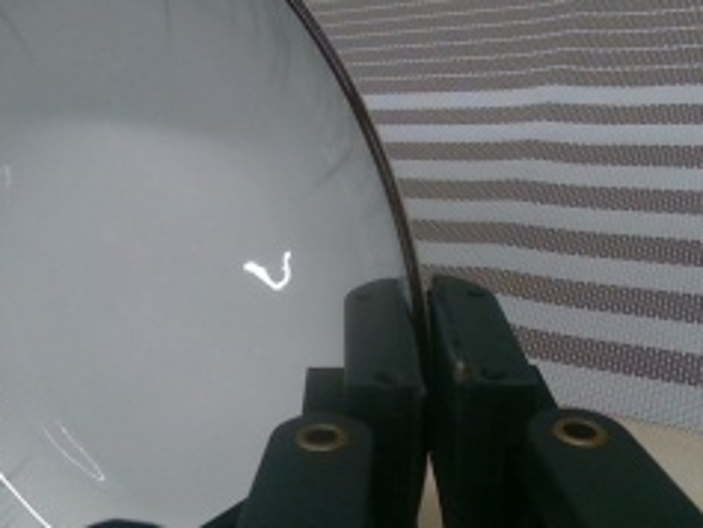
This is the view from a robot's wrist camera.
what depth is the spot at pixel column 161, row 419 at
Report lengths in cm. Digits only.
16.9
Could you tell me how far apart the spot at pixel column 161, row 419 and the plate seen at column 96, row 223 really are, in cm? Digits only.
5.4
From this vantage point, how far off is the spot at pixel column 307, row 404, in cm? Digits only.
8.1
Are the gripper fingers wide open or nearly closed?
Nearly closed
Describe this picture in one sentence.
A dark gripper has its fingers at the dark rim of a pale grey, glossy plate or shallow bowl, with a striped brown and white woven mat beside it.
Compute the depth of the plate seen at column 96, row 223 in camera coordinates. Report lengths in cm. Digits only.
17.0
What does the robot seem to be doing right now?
It seems to be gripping a dish by its rim, either to pick it up or to set it down.
